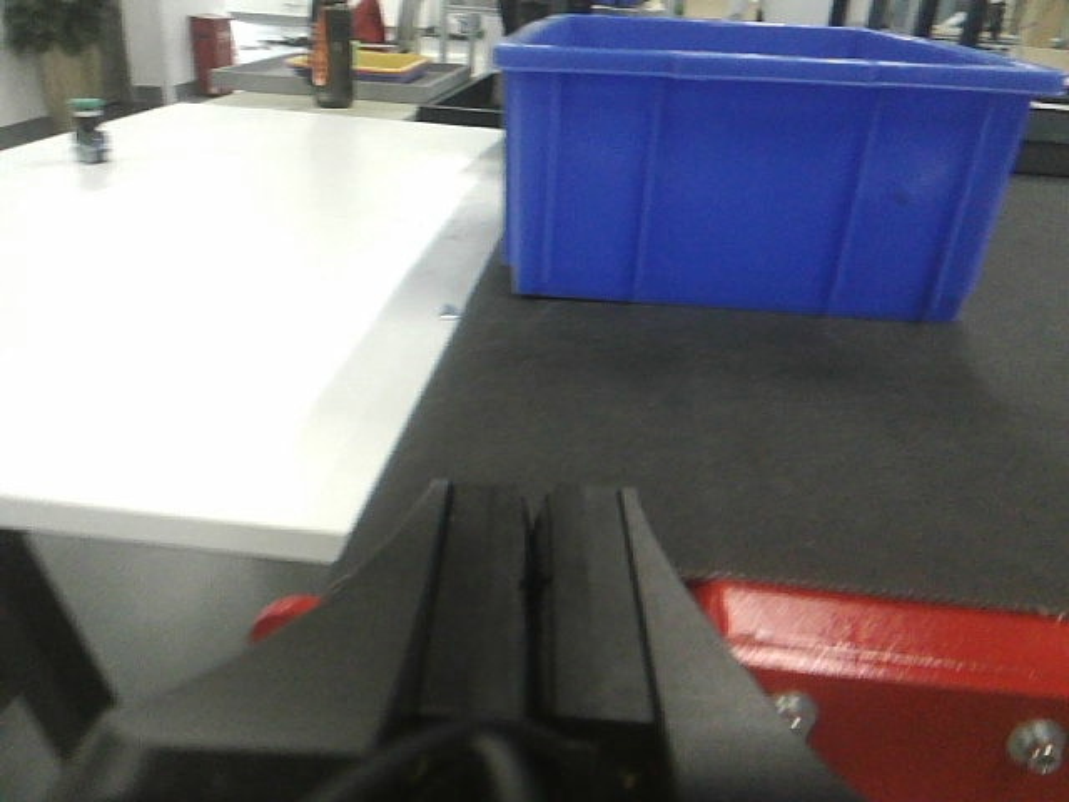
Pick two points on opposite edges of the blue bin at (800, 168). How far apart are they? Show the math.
Real size ≈ 31.6 cm
Edge pixels: (507, 150), (1003, 182)
Apparent size = √((1003 - 507)² + (182 - 150)²) = 497 px
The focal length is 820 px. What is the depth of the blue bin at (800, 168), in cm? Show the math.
Depth = focal length · real size / apparent size = 820 · 31.6 / 497 = 52.1 cm
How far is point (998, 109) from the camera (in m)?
0.498
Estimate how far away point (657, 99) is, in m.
0.509
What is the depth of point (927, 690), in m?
0.265
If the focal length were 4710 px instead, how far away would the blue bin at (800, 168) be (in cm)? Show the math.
Depth = focal length · real size / apparent size = 4710 · 31.6 / 497 = 299.5 cm
